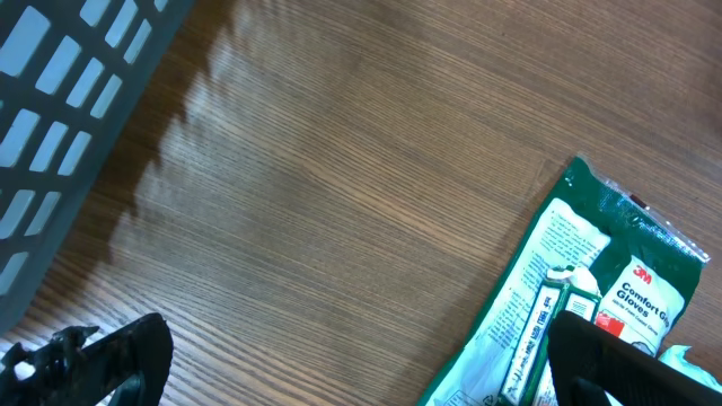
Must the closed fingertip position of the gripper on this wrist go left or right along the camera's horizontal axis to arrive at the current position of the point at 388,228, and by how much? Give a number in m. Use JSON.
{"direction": "right", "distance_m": 0.021}

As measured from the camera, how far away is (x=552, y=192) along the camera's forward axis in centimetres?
28.3

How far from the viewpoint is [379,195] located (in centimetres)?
27.2

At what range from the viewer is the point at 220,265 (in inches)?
10.11

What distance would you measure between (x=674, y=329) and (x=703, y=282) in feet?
0.15

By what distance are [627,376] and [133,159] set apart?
0.29 meters

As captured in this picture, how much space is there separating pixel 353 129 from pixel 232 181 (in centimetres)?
9.5

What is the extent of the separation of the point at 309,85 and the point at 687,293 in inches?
13.00

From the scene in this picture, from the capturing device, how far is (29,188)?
7.71 inches

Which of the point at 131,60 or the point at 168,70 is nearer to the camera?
the point at 131,60

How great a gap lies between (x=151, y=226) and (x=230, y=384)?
4.84 inches

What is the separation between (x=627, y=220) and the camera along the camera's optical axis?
0.28 meters

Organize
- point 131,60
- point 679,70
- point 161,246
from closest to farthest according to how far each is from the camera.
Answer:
point 131,60 → point 161,246 → point 679,70

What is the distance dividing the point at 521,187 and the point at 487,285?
8.1 centimetres

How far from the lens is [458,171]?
0.28 metres

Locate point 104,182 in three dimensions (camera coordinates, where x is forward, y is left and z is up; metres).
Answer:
(0.253, 0.180, 0.015)

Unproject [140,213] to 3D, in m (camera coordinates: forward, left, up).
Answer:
(0.254, 0.155, -0.007)

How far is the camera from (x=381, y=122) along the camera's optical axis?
10.89 inches

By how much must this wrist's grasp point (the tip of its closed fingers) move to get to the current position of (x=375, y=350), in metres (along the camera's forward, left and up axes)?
(0.168, -0.010, -0.072)

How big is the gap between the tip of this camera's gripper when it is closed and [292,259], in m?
0.17

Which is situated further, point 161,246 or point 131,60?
point 161,246

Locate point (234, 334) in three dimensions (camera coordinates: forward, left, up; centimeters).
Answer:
(25.5, 8.9, -9.1)

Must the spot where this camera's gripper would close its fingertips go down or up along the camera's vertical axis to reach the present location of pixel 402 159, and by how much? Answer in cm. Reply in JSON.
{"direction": "up", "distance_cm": 6.7}

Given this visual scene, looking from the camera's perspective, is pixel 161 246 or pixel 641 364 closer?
pixel 641 364

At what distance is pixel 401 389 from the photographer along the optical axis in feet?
0.86

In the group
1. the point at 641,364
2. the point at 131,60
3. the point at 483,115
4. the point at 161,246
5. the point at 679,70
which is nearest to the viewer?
the point at 641,364

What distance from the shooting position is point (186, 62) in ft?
0.87
